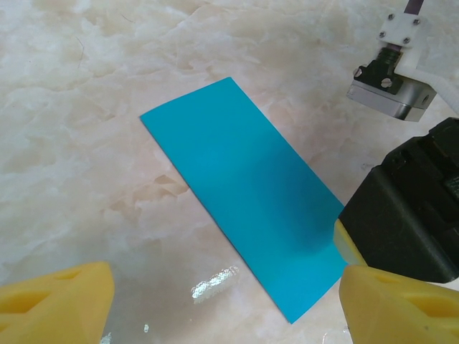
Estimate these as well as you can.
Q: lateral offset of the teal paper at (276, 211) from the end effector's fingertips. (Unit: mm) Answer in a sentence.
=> Measured left/right from the fingertips, the teal paper at (276, 211) sits 38 millimetres to the right.
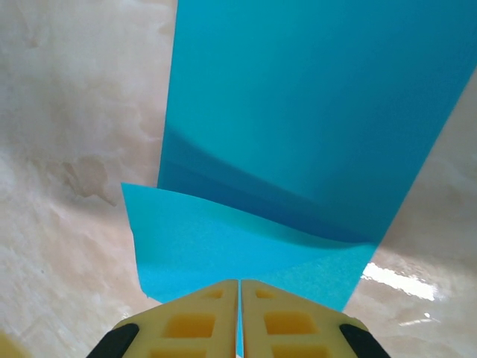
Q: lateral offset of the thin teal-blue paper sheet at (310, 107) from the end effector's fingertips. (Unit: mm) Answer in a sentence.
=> Measured left/right from the fingertips, the thin teal-blue paper sheet at (310, 107) sits 23 millimetres to the right.
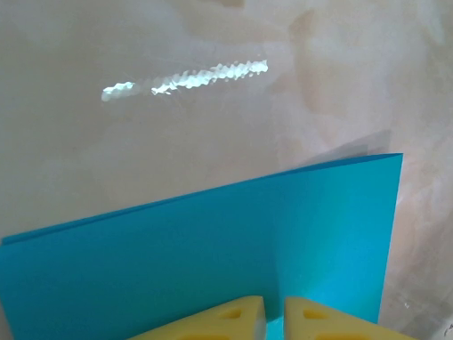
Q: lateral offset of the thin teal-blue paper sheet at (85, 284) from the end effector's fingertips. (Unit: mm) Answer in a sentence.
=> Measured left/right from the fingertips, the thin teal-blue paper sheet at (85, 284) sits 35 millimetres to the left.
